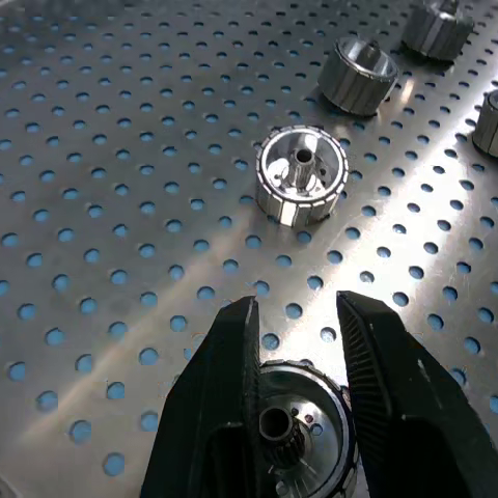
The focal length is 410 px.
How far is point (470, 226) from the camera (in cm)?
19.0
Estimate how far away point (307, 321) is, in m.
0.158
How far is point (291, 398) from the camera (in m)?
0.121
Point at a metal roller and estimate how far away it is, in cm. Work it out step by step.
Location: (357, 77)
Edge pixels: (328, 59), (390, 90)
Size in the image = √((390 − 328)² + (90 − 59)²) = 69 px
Physical size ≈ 3.7 cm
Distance = focal length × physical size / size in the image = 410 × 3.7 / 69 = 22.0 cm
